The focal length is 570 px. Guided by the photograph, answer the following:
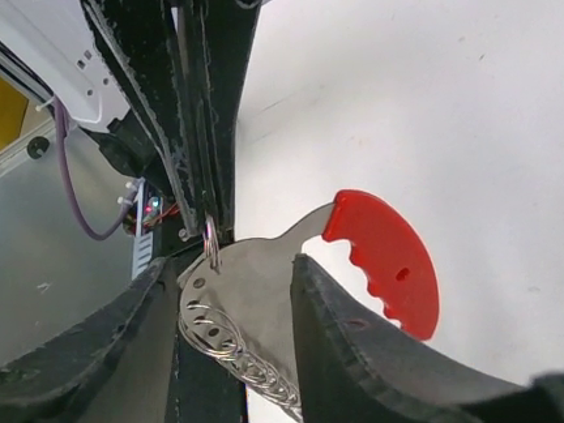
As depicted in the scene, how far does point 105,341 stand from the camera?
87 millimetres

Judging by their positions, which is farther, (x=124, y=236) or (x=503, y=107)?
(x=124, y=236)

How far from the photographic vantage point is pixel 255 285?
0.644ft

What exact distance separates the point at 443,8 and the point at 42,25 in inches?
15.19

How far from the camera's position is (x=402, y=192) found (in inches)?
19.05

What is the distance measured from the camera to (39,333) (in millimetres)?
647

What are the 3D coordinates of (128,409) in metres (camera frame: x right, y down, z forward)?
(-0.023, 0.029, 0.082)

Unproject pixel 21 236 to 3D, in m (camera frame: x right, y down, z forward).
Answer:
(-0.377, 0.037, 0.787)

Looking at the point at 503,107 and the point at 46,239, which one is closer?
the point at 503,107

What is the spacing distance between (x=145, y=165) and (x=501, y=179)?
0.36m

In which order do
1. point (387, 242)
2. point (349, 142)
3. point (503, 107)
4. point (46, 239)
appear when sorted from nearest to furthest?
point (387, 242)
point (503, 107)
point (349, 142)
point (46, 239)

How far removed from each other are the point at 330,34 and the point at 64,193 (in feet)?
1.42

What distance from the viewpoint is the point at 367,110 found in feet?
1.83

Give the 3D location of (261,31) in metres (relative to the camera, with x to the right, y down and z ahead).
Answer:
(-0.028, -0.234, 0.731)

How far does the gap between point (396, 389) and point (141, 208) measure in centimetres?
60.4

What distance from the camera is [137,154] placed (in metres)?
0.60

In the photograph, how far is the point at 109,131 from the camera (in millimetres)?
557

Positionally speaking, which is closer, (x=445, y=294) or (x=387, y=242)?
(x=387, y=242)

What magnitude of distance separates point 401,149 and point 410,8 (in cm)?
18.8

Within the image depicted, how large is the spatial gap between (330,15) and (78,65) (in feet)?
1.03

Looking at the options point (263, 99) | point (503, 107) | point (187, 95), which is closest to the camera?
point (187, 95)

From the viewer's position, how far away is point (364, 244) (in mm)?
222

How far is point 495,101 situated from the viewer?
1.588ft
